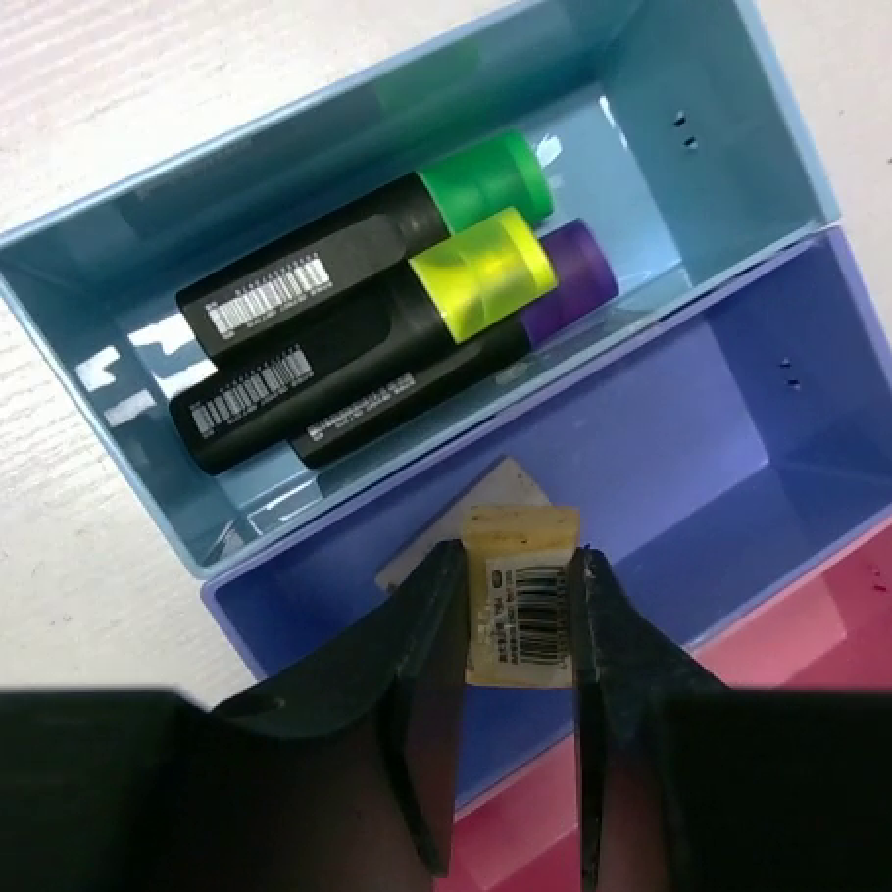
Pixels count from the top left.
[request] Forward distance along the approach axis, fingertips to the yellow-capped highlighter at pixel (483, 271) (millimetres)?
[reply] Close to 86 millimetres.
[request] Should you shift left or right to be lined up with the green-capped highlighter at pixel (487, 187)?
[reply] The answer is left.
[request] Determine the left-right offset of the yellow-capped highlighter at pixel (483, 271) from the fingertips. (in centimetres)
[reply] Roughly 1.3 centimetres to the left for the yellow-capped highlighter at pixel (483, 271).
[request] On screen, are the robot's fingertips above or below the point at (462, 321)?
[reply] The robot's fingertips appear below the point at (462, 321) in the shot.
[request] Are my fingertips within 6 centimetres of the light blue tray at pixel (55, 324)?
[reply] Nope.
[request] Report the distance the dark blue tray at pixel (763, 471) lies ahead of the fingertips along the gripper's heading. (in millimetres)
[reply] Close to 88 millimetres.
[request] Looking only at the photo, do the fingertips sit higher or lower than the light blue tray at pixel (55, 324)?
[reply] In the photo, the fingertips appear lower than the light blue tray at pixel (55, 324).
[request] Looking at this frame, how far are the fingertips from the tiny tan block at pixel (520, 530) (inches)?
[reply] Around 0.6 inches to the tiny tan block at pixel (520, 530).
